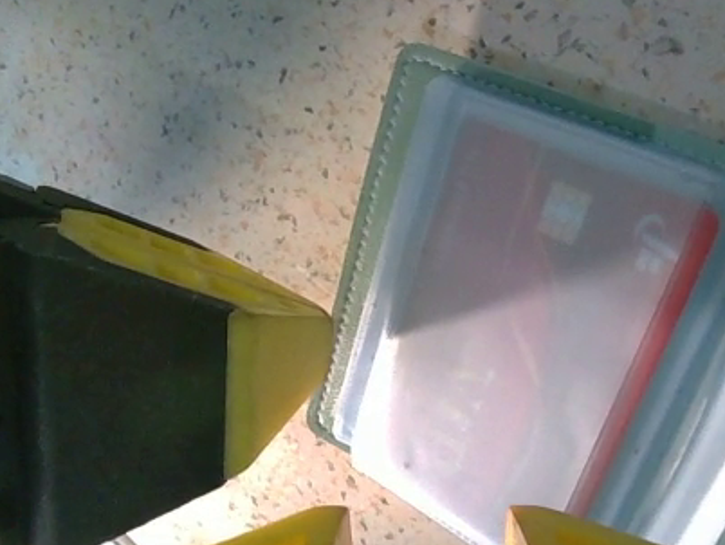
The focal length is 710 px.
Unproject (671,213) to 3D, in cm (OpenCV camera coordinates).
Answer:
(5.5, -1.0, 12.1)

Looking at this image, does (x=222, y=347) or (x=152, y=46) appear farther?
(x=152, y=46)

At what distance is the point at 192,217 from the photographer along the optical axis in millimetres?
222

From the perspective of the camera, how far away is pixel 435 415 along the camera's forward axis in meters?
0.159

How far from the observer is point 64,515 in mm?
126

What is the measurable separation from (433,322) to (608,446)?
0.045m

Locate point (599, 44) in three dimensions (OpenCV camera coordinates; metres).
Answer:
(0.047, -0.045, 0.137)

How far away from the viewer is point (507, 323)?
0.475 feet

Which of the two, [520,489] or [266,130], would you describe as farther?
[266,130]

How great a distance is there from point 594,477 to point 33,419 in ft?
0.345

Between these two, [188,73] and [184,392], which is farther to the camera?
[188,73]

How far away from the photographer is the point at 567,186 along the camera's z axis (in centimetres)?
13.2

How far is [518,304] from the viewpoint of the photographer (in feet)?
0.468

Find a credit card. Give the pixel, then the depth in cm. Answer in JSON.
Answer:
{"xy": [541, 291], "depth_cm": 13.9}

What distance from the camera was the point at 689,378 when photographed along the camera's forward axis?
0.415 feet

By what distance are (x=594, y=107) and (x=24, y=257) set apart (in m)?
0.107

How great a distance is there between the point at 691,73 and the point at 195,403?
11.0 cm

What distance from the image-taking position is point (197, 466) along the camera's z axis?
0.134 metres
